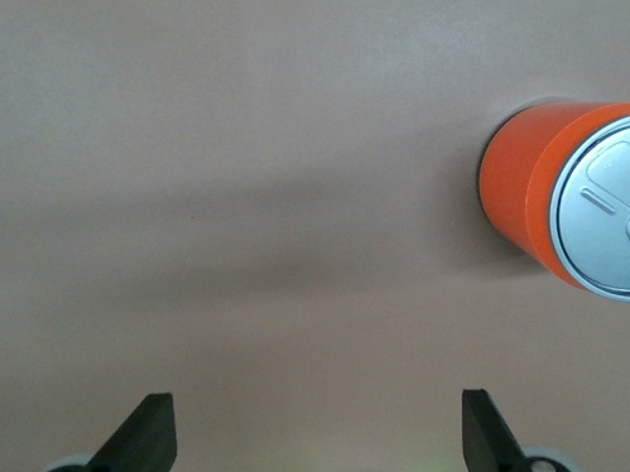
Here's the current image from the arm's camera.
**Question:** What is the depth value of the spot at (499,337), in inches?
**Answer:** About 25.3 inches from the camera.

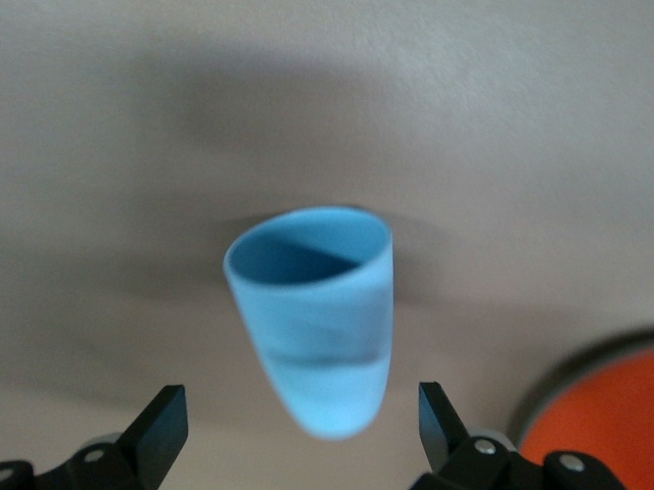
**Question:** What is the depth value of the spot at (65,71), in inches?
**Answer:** About 7.2 inches from the camera.

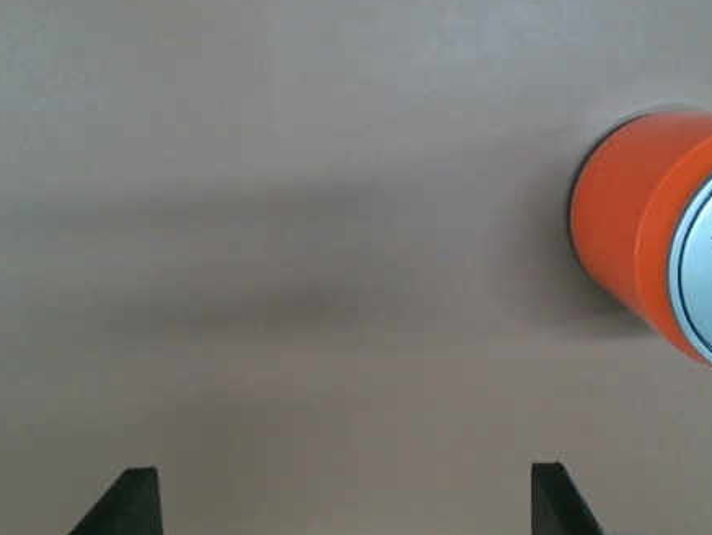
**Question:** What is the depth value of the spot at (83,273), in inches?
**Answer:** About 24.7 inches from the camera.

